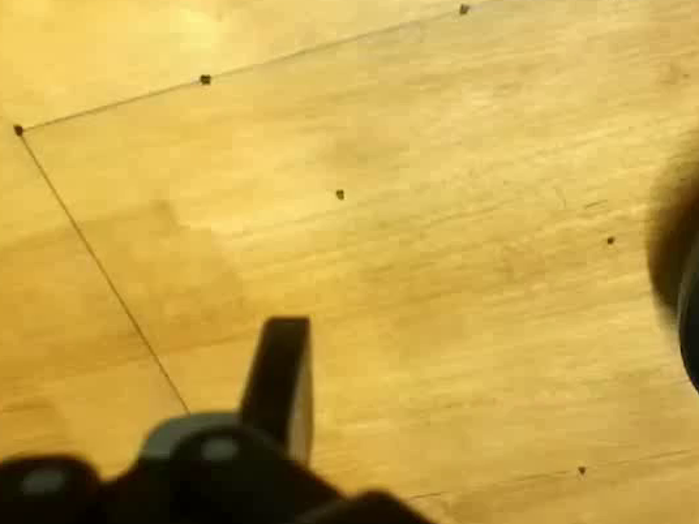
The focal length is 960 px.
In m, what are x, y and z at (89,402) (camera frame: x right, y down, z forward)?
(-0.159, 0.087, 0.594)

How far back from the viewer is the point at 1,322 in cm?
56.9

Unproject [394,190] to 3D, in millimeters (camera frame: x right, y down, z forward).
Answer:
(24, -37, 498)

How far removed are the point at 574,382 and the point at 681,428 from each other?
0.07m

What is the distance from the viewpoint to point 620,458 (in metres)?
0.57

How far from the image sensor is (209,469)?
0.11 metres

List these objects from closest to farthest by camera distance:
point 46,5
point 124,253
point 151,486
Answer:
point 151,486, point 46,5, point 124,253

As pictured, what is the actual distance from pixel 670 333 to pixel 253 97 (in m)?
0.26

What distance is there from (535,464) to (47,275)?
31.0 centimetres

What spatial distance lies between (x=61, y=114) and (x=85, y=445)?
224 millimetres

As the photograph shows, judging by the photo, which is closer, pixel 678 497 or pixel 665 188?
pixel 665 188

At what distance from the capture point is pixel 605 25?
443 mm

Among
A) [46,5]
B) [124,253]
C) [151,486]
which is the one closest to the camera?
[151,486]

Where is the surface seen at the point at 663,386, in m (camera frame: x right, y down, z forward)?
(0.182, 0.072, 0.544)

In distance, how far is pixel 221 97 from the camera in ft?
1.58

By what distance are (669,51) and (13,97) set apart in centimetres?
32.2

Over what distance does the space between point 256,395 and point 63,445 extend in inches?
20.60

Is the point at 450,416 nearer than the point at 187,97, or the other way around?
the point at 187,97

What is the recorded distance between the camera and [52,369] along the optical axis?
22.97 inches

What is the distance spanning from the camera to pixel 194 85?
48.0 cm

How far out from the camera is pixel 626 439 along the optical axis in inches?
22.30

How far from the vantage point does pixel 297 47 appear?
0.47m

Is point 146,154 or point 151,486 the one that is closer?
point 151,486
